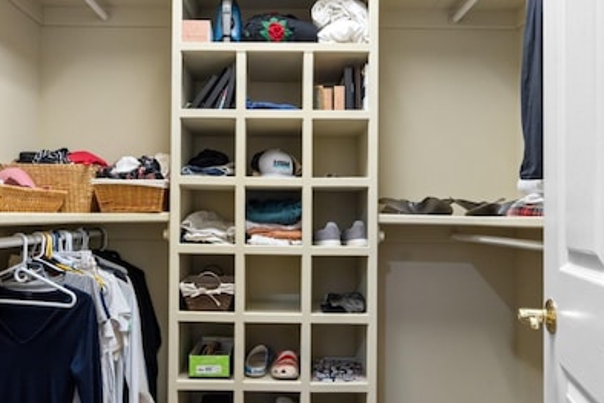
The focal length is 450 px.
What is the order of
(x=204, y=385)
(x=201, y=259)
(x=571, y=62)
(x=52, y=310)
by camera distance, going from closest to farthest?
1. (x=571, y=62)
2. (x=52, y=310)
3. (x=204, y=385)
4. (x=201, y=259)

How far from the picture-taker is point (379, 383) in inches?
86.3

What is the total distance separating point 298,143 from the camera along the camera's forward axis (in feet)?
7.23

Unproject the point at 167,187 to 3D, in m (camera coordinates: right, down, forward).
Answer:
(-0.57, -0.06, 1.85)

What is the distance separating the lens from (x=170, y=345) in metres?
1.75

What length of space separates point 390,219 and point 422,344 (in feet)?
2.52

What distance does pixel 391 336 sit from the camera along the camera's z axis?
7.26ft

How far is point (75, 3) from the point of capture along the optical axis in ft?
6.96

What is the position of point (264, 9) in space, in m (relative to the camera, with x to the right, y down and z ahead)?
(-0.18, -0.90, 2.12)

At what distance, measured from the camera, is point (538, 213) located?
4.68 feet

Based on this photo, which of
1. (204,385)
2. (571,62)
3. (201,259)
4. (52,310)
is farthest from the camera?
(201,259)

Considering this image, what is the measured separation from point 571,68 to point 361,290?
4.36 ft

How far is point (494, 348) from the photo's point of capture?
2.23 m

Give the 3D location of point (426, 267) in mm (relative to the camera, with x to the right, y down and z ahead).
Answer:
(614, 331, 2238)

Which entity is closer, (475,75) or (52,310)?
(52,310)

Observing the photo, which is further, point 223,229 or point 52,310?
point 223,229

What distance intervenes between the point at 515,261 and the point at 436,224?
0.53 metres

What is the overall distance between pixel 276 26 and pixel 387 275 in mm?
1260

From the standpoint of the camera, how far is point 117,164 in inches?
74.2

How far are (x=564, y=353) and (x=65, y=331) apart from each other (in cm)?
141

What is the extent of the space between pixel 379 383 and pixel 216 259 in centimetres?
101

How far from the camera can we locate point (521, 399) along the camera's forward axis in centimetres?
216
